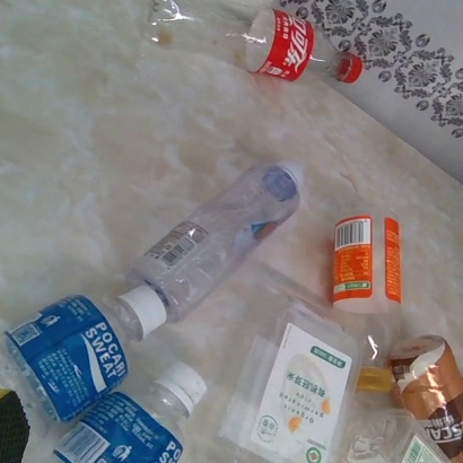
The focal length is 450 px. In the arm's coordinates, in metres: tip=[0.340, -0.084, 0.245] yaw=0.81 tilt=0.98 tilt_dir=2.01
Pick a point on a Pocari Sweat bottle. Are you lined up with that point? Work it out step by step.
Pocari Sweat bottle: pixel (70, 348)
Spot straight below the gripper: (83, 437)
Offset right in the image ≈ -0.014 m
Offset up in the image ≈ 0.044 m
Image right, in the arm's axes = (cos(yaw), sin(yaw)) = (cos(0.81), sin(0.81)) = (0.689, 0.724)
Image up, in the arm's axes = (-sin(yaw), cos(yaw)) = (-0.724, 0.689)
Move = offset right * image right + offset up * image up = -0.014 * (0.689, 0.724) + 0.044 * (-0.724, 0.689) = (-0.042, 0.020) m
Target = tip + move = (0.340, -0.084) + (-0.042, 0.020) = (0.298, -0.064) m
Length of the move = sqrt((-0.042)^2 + 0.020^2) = 0.047 m
Lined up (within 0.02 m)? 0.047 >= 0.02, so no
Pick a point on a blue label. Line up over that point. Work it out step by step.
Blue label: pixel (120, 452)
Spot straight below the gripper: (83, 437)
Offset right in the image ≈ 0.019 m
Offset up in the image ≈ -0.007 m
Image right, in the arm's axes = (cos(yaw), sin(yaw)) = (cos(0.81), sin(0.81)) = (0.689, 0.724)
Image up, in the arm's axes = (-sin(yaw), cos(yaw)) = (-0.724, 0.689)
Move = offset right * image right + offset up * image up = 0.019 * (0.689, 0.724) + (-0.007) * (-0.724, 0.689) = (0.018, 0.009) m
Target = tip + move = (0.340, -0.084) + (0.018, 0.009) = (0.358, -0.075) m
Length of the move = sqrt(0.018^2 + 0.009^2) = 0.02012 m
Already lined up (within 0.02 m)? 0.02012 >= 0.02, so no
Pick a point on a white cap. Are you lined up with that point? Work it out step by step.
White cap: pixel (146, 303)
Spot straight below the gripper: (83, 437)
Offset right in the image ≈ 0.029 m
Offset up in the image ≈ 0.081 m
Image right, in the arm's axes = (cos(yaw), sin(yaw)) = (cos(0.81), sin(0.81)) = (0.689, 0.724)
Image up, in the arm's axes = (-sin(yaw), cos(yaw)) = (-0.724, 0.689)
Move = offset right * image right + offset up * image up = 0.029 * (0.689, 0.724) + 0.081 * (-0.724, 0.689) = (-0.039, 0.077) m
Target = tip + move = (0.340, -0.084) + (-0.039, 0.077) = (0.301, -0.007) m
Length of the move = sqrt((-0.039)^2 + 0.077^2) = 0.086 m
Lined up (within 0.02 m)? 0.086 >= 0.02, so no
